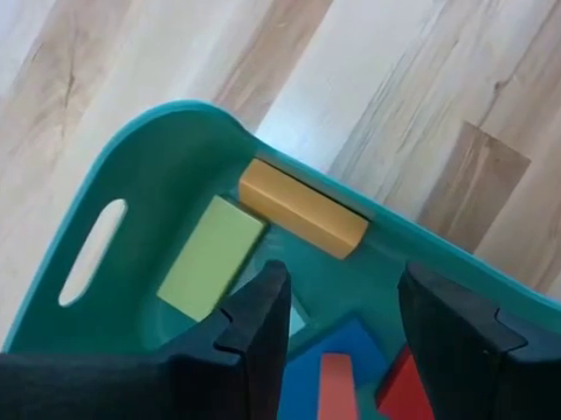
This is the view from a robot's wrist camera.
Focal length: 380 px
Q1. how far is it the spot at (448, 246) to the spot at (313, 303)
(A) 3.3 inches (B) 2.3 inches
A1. A

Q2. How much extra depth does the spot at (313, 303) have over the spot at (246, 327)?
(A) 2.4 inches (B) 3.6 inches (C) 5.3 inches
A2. C

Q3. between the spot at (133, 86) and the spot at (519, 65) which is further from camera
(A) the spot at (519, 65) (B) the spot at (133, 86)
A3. B

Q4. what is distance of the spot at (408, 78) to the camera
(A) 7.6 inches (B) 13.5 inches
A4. A

